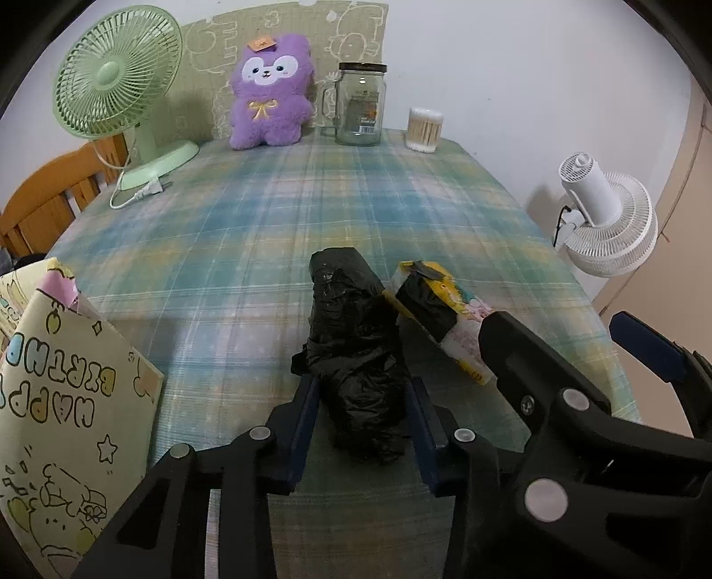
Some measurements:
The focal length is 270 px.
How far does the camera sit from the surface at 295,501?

4.0 inches.

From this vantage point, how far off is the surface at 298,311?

6.6 inches.

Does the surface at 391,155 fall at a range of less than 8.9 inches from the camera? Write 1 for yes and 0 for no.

0

